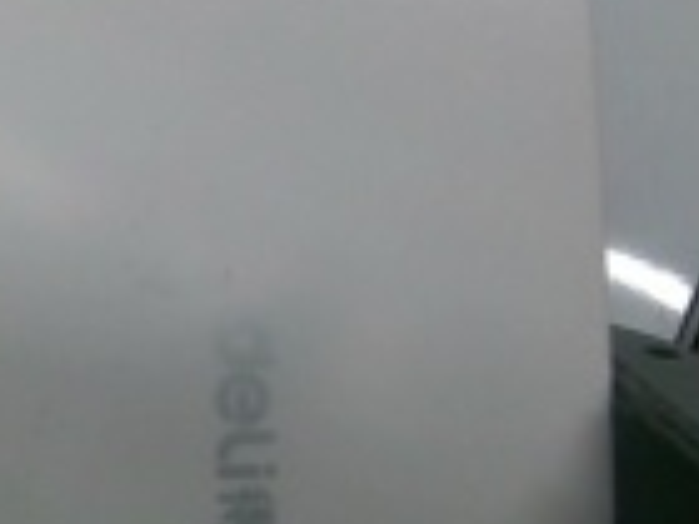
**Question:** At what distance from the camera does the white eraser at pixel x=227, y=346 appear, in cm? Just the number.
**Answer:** 8.5

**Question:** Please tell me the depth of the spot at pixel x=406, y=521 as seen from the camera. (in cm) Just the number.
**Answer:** 8.6

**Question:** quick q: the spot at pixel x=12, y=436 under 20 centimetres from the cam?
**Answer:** yes

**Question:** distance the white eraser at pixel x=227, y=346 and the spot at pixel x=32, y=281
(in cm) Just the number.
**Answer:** 1.6

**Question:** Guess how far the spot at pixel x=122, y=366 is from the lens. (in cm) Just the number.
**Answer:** 8.4

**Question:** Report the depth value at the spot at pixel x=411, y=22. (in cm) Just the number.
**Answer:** 9.3

